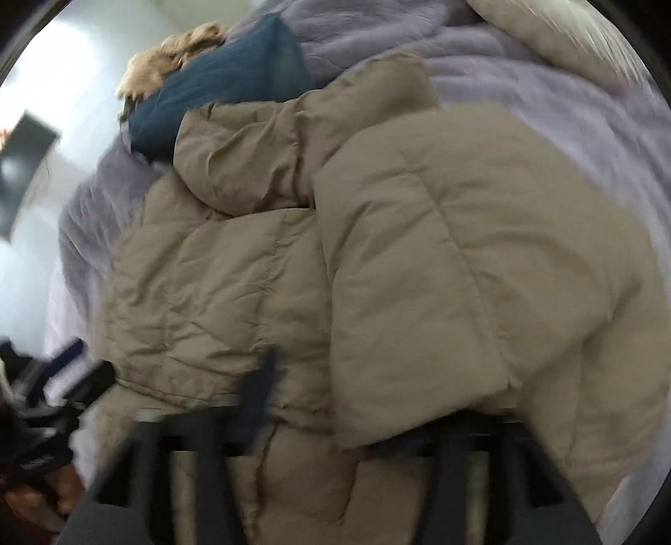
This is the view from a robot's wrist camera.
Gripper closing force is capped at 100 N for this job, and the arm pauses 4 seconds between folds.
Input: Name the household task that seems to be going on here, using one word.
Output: Folding
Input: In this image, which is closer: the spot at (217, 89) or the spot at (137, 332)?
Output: the spot at (137, 332)
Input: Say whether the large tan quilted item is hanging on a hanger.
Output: No, it's lying flat.
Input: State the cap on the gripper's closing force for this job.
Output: The gripper's closing force is capped at 100 N.
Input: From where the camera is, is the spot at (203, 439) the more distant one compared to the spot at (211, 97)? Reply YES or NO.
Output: NO
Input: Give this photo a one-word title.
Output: Laundry
